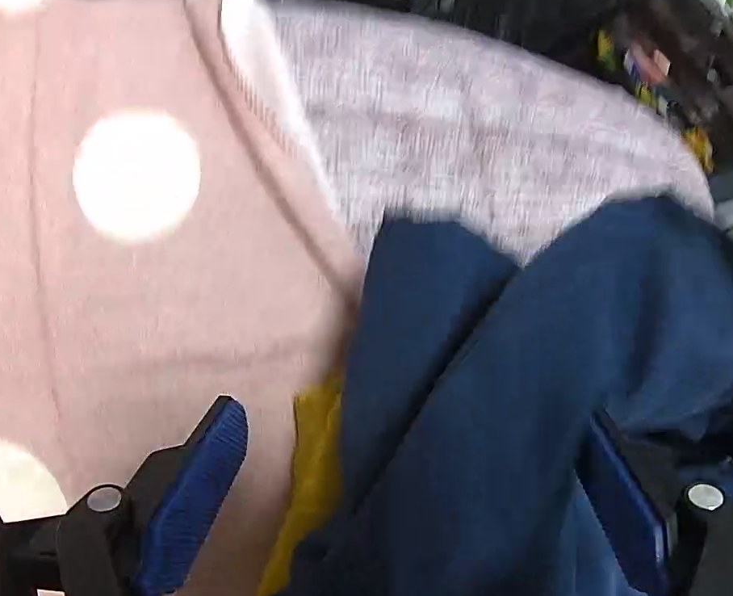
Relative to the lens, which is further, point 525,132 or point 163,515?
point 525,132

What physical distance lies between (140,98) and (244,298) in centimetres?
13.0

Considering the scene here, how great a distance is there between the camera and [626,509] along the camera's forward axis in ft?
0.246

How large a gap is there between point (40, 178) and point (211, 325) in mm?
125

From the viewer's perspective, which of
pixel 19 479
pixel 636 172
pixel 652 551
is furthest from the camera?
pixel 636 172

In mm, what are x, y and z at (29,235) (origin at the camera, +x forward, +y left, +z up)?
(214, 176, 29)

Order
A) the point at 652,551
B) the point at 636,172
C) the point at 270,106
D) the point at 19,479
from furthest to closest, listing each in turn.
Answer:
the point at 636,172, the point at 270,106, the point at 19,479, the point at 652,551

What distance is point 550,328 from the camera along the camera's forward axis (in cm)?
15.0

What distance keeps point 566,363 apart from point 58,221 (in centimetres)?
24.2

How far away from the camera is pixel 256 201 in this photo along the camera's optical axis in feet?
0.854

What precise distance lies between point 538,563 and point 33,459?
22.9cm

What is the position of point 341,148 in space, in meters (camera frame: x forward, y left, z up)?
(0.275, 0.015, 0.085)

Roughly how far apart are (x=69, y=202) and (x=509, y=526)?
0.246 metres

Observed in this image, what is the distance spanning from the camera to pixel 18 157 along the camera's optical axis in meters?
0.215

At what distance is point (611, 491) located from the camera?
3.26 inches

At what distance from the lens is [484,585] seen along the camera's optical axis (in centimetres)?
10.9

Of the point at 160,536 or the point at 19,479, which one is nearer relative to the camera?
the point at 160,536

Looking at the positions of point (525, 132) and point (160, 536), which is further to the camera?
point (525, 132)

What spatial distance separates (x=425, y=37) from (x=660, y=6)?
15.37 inches

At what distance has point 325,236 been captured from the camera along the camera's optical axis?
0.264 metres

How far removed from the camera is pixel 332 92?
282 mm

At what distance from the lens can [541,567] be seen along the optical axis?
10.8 cm

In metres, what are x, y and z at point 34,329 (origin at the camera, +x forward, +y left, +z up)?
(0.210, 0.168, -0.019)
